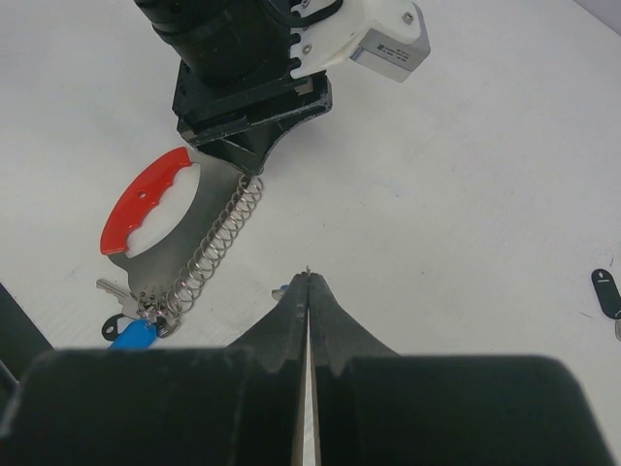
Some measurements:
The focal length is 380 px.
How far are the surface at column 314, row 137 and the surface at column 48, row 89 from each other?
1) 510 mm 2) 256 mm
2
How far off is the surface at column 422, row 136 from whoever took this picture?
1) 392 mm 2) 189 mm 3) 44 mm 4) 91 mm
1
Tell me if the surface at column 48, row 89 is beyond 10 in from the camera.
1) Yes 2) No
1
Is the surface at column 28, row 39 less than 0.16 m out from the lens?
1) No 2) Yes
1
